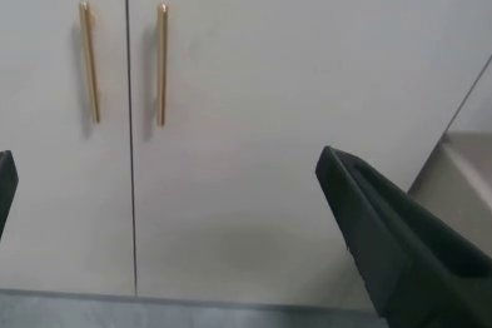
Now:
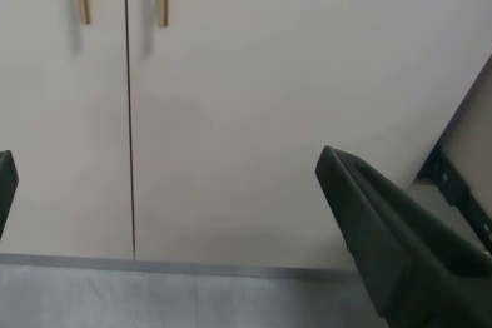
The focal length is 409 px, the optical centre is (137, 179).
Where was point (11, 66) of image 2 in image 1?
[31, 146]
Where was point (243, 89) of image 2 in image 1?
[231, 166]
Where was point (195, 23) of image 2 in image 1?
[190, 117]
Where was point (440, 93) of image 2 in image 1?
[400, 171]
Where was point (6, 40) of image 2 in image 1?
[28, 126]
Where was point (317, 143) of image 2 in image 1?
[296, 207]
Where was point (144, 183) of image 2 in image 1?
[145, 235]
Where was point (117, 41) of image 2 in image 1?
[122, 129]
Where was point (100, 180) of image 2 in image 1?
[106, 233]
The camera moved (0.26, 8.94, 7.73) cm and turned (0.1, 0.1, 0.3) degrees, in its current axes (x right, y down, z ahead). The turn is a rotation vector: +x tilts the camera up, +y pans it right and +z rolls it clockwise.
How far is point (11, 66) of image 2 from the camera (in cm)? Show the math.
Match in image 1: (31, 146)
Lens distortion: small
With the camera's turn undone = (31, 146) rotated by (-0.1, -0.1, -0.3) degrees = (30, 147)
Parallax in y = 147 - 66 = 81 px
Pixels from centre = 147 - 179 = -32 px
Depth = (focal length · move down - pixels from centre · move ahead) / parallax = (409 · 8.94 - (-32) · 7.73) / 81 = (3656.46 - (-247.36)) / 81 = 3903.82 / 81 = 48.2 cm
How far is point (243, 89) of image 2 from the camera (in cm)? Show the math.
Match in image 1: (231, 166)
Lens distortion: small
With the camera's turn undone = (231, 166) rotated by (-0.1, -0.1, -0.3) degrees = (230, 166)
Parallax in y = 166 - 89 = 77 px
Pixels from centre = 166 - 179 = -13 px
Depth = (focal length · move down - pixels from centre · move ahead) / parallax = (409 · 8.94 - (-13) · 7.73) / 77 = (3656.46 - (-100.49)) / 77 = 3756.95 / 77 = 48.8 cm
